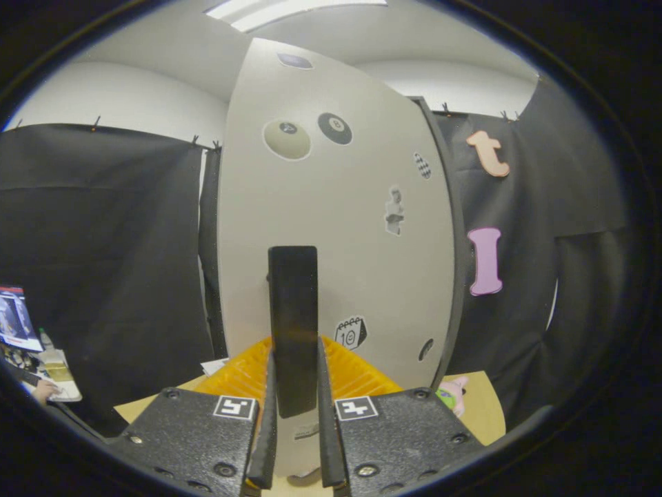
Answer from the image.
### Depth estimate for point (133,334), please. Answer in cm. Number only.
68.9

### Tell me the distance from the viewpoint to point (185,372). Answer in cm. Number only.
89.3

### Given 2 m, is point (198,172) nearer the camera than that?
Yes

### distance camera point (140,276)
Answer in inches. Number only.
30.8

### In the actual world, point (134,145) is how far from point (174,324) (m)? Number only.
1.158

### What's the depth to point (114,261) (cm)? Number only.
66.3

